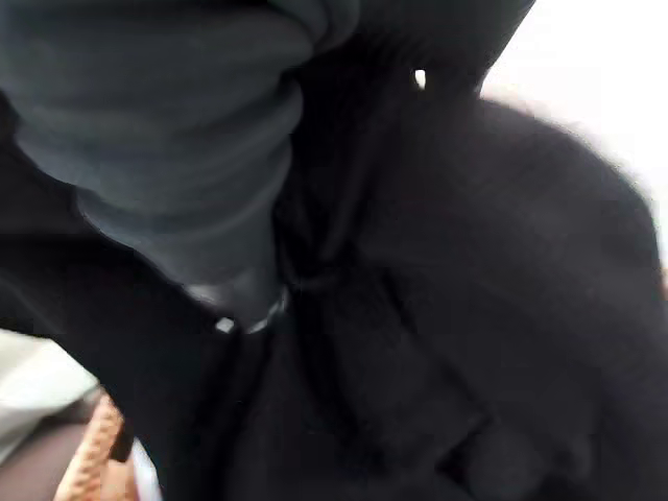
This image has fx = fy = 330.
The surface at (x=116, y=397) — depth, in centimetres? Somewhere near 8.5 centimetres.
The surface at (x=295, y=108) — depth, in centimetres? Somewhere near 6.0 centimetres.
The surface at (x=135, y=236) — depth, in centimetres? Somewhere near 6.0 centimetres.
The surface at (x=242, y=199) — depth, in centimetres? Somewhere near 6.0 centimetres.
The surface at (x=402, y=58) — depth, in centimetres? Somewhere near 7.7 centimetres.
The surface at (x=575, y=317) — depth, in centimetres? Somewhere near 7.5 centimetres.
